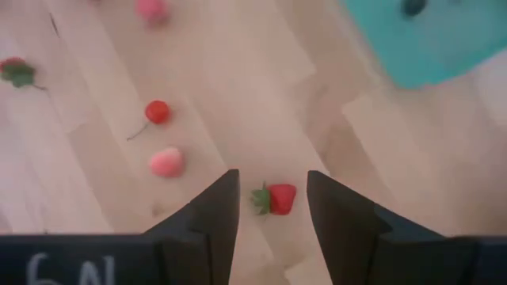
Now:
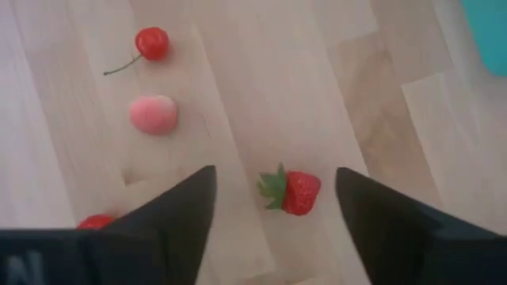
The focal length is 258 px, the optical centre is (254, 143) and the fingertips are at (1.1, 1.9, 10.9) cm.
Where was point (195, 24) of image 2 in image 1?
[184, 91]
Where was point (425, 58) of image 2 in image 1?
[354, 84]
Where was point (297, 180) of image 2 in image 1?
[277, 191]
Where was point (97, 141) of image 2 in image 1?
[129, 189]
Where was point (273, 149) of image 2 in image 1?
[258, 171]
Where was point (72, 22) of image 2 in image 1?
[95, 105]
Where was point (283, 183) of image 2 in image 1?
[267, 194]
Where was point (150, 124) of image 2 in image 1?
[167, 170]
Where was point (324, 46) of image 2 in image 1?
[279, 89]
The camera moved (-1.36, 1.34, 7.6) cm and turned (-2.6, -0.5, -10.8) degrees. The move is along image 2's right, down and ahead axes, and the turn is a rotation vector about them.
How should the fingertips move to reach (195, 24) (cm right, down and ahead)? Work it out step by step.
Match in image 1: (184, 91)
Lens distortion: small
Without the rotation = (184, 91) rotated by (2.6, 0.5, 10.8) degrees = (198, 67)
Shift in y = 67 - 24 = 43 px
Pixels from centre = 67 - 143 = -76 px
Depth = (focal length · move down - pixels from centre · move ahead) / shift = (258 · 1.34 - (-76) · 7.6) / 43 = (345.72 - (-577.6)) / 43 = 923.32 / 43 = 21.5 cm
Right of the camera = (x - centre x) · depth / focal length = (195 - 254) · 21.5 / 258 = -4.9 cm
Down from the camera = (y - centre y) · depth / focal length = (24 - 143) · 21.5 / 258 = -9.9 cm
Offset = (right, down, depth) - fingertips = (-4.9, -9.9, 21.5) - (1.1, 1.9, 10.9) = (-6.0, -11.8, 10.6) cm
Would the fingertips close on that exact spot? no
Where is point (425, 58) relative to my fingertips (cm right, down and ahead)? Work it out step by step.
Match in image 1: (354, 84)
Lens distortion: small
Without the rotation = (354, 84) rotated by (2.6, 0.5, 10.8) degrees = (368, 92)
Shift in x = 368 - 425 = -57 px
Pixels from centre = 368 - 254 = 114 px
Depth = (focal length · move right - pixels from centre · move ahead) / shift = (258 · (-1.36) - 114 · 7.6) / (-57) = (-350.88 - 866.4) / (-57) = -1217.28 / (-57) = 21.4 cm
Right of the camera ≈ 14.4 cm
Down from the camera ≈ -7.1 cm
Offset = (right, down, depth) - fingertips = (14.4, -7.1, 21.4) - (1.1, 1.9, 10.9) = (13.3, -9.0, 10.5) cm
Would the fingertips close on that exact spot? no
